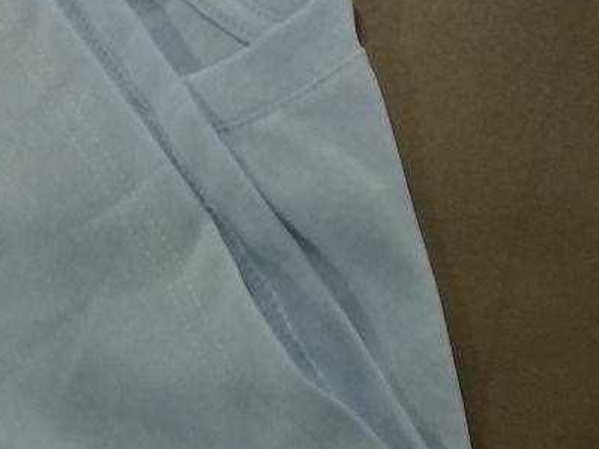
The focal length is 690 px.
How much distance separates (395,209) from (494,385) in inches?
1.84

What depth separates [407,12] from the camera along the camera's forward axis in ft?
0.57

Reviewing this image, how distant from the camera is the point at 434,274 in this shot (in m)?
0.16

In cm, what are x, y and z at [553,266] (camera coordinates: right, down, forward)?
(5.8, 1.0, 15.7)

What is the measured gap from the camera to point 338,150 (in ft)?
0.57

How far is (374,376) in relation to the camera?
0.16 m

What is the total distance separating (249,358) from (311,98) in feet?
0.22

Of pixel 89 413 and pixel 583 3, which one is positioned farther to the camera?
pixel 89 413

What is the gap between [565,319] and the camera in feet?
0.51

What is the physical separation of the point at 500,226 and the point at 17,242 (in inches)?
5.18

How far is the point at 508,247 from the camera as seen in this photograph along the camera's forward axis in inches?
6.31

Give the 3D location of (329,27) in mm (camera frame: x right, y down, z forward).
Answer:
(8, -51, 179)

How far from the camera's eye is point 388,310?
16.5 cm

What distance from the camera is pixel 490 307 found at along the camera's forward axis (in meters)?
0.16

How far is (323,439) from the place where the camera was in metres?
0.16

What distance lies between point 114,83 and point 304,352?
9.2 centimetres

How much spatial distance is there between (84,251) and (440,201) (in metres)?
0.10

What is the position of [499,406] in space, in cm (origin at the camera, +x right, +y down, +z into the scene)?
(4.5, 4.1, 15.6)

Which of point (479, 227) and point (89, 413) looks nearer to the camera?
point (479, 227)

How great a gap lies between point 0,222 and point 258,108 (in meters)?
0.08
